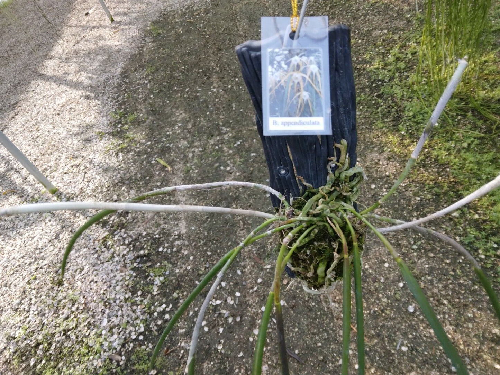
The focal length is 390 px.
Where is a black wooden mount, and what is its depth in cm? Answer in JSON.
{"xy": [306, 146], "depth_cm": 35.4}
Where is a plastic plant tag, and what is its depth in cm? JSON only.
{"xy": [295, 77], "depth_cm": 29.8}
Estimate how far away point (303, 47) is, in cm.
29.5
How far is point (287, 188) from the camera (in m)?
0.397
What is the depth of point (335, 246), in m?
0.338
